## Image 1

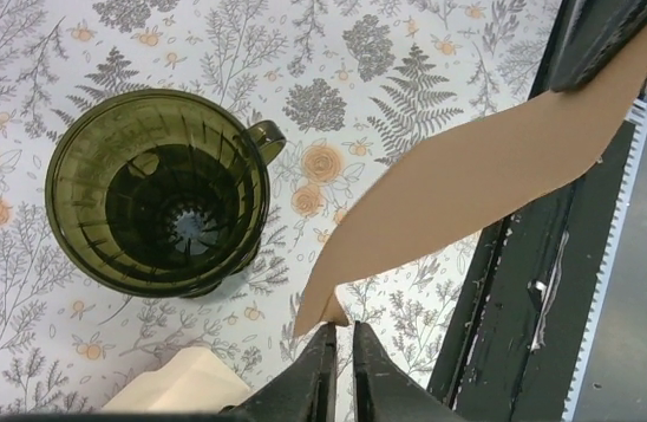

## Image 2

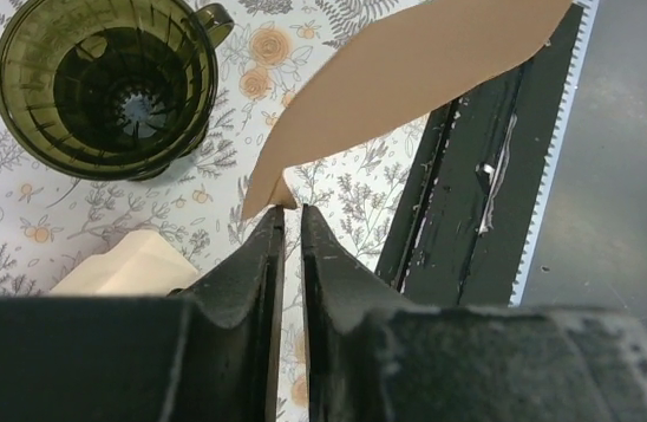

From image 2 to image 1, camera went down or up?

up

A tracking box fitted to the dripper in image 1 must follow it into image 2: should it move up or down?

up

